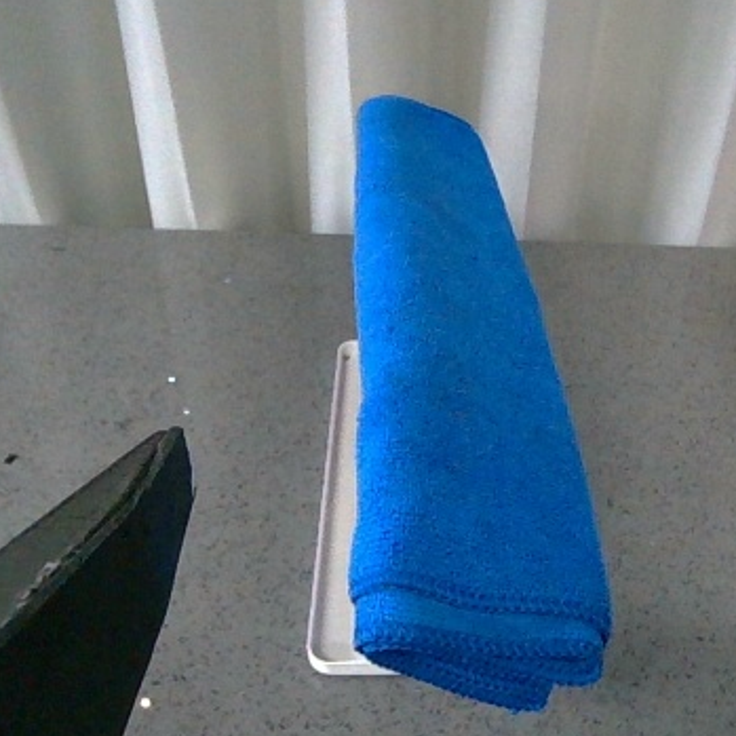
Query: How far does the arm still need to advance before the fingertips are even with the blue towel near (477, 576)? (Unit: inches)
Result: about 3.8 inches
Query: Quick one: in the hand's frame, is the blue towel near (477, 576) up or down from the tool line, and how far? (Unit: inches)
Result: down: 5.1 inches
